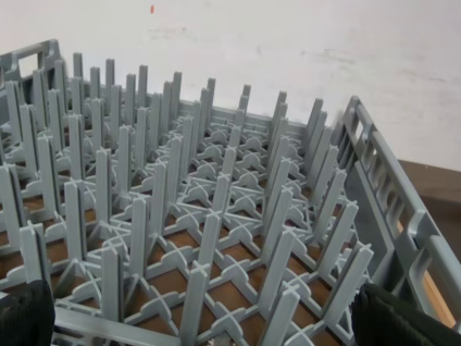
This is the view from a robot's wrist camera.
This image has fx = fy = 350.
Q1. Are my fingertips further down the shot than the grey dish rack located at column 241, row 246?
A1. yes

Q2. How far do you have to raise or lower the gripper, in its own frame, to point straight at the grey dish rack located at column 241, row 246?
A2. 14.6 cm down

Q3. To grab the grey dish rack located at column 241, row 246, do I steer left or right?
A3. right

